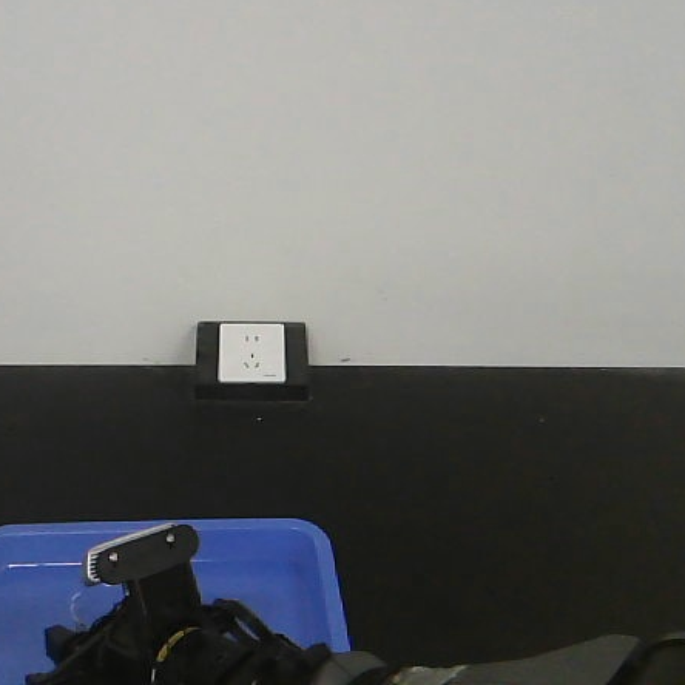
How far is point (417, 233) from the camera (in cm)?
97.1
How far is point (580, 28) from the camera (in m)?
0.874
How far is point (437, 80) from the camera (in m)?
0.896
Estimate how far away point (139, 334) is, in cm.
103.5
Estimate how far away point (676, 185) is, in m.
0.947
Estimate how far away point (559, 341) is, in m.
1.051
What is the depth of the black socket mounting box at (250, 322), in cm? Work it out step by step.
Opposite edges: (195, 323), (306, 321)
Actual span ≈ 15.0 cm
Span in pixels = √((306 − 195)² + (323 − 321)²) = 111 px
Focal length ≈ 760 px
Depth = focal length × actual span / span in pixels = 760 × 15.0 / 111 = 102.7 cm
